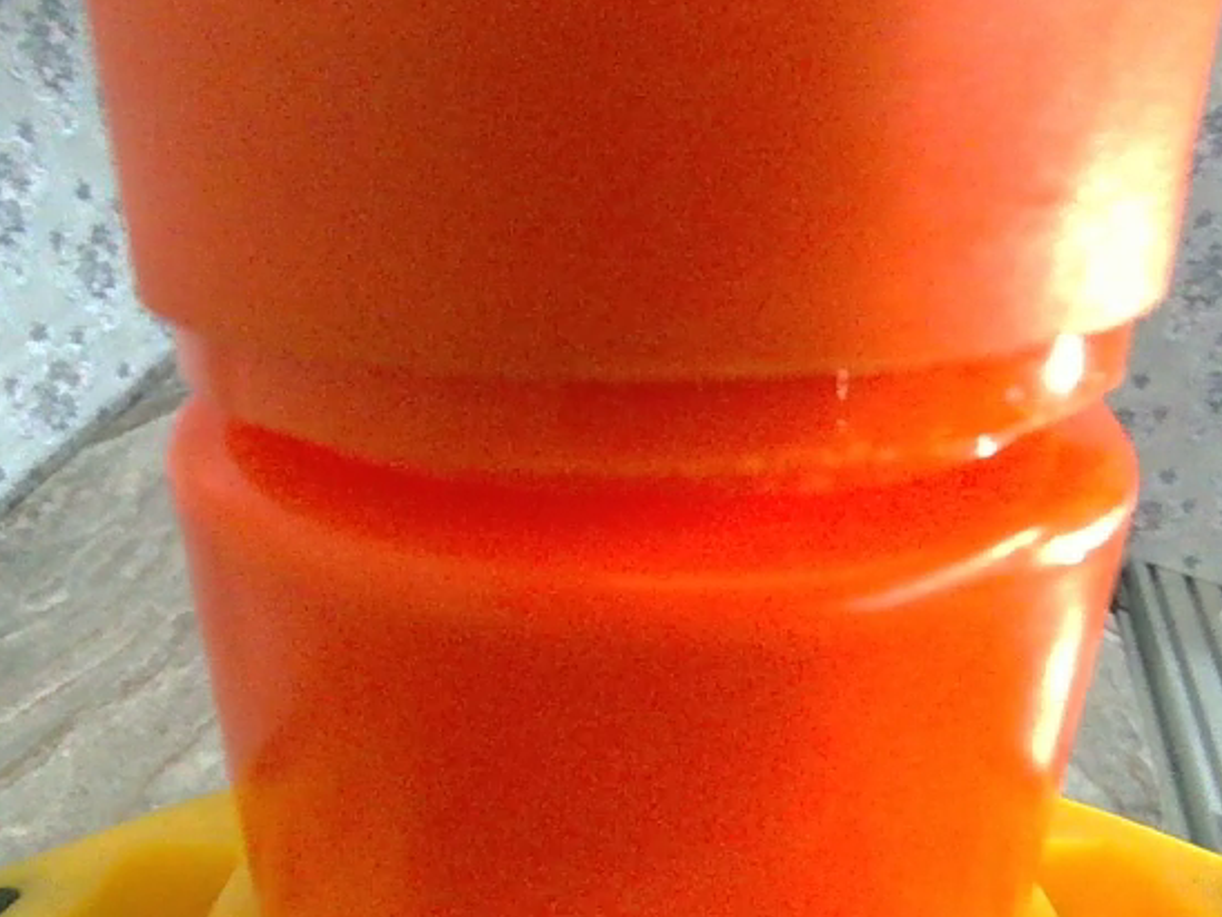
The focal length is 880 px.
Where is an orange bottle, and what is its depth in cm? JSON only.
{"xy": [656, 309], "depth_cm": 4.3}
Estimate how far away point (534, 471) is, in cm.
4.7
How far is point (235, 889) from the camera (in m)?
0.065
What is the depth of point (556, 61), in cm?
3.9
